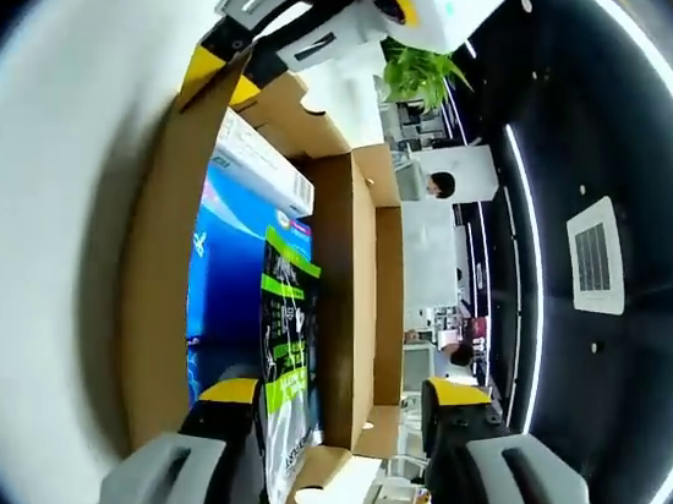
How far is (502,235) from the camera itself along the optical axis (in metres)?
4.05

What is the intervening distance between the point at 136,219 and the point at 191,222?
7.2 cm

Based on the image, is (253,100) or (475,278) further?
(475,278)

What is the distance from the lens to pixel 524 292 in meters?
3.32

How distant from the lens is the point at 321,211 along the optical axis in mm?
239

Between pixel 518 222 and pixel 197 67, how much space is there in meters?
4.56

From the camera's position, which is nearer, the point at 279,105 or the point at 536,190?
the point at 279,105

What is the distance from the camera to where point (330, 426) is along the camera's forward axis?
186 mm

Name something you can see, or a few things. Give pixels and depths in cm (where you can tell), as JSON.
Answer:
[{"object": "box", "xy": [157, 273], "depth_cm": 9.6}, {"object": "green pouch", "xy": [286, 371]}]

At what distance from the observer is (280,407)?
0.12 metres

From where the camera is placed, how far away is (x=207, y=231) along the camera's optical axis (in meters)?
0.12

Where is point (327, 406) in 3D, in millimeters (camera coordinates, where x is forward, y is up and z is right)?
(192, -132, -8)

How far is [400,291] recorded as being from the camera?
357 millimetres

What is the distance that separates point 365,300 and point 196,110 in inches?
9.08

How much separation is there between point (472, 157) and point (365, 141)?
5.02m

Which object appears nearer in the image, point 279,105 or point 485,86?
point 279,105

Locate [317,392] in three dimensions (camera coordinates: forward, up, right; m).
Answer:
(0.190, -0.115, -0.015)

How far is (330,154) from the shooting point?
0.820 ft
